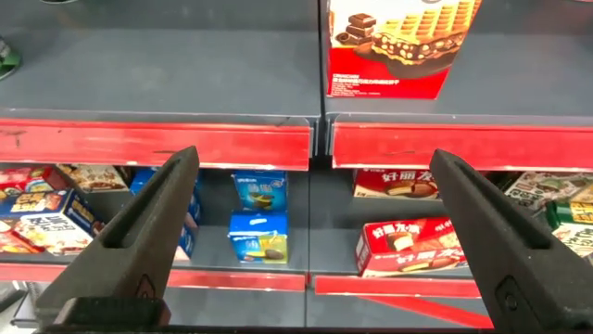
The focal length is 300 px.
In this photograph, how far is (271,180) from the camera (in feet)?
1.838

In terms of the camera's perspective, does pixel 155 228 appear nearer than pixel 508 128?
Yes

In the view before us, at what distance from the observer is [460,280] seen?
1.798ft

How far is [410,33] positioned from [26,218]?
0.613 m

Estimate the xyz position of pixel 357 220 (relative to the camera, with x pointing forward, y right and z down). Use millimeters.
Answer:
(626, 128, 113)

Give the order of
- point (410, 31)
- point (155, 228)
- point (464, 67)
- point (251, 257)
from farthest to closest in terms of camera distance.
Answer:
point (251, 257), point (464, 67), point (410, 31), point (155, 228)

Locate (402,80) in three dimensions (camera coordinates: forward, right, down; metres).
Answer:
(0.241, 0.086, -0.069)

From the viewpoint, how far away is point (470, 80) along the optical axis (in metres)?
0.268

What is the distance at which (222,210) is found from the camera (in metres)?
0.641

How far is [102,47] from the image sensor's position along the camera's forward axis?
0.315 meters

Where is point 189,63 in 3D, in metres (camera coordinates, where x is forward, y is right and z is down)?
(0.295, -0.104, -0.101)

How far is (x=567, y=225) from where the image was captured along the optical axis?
448mm

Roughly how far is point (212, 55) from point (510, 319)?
1.003 feet

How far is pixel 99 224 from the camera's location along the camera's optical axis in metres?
0.566

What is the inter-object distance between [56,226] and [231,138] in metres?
0.455

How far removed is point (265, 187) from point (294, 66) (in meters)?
0.321

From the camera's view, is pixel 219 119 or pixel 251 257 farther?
pixel 251 257

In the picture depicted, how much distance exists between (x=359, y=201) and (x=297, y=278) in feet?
0.682

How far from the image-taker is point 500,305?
0.082 metres

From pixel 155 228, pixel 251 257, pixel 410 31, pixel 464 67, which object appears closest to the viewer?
pixel 155 228

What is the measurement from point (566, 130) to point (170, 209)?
291 mm

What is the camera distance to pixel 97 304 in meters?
0.061

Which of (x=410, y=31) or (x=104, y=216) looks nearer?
(x=410, y=31)
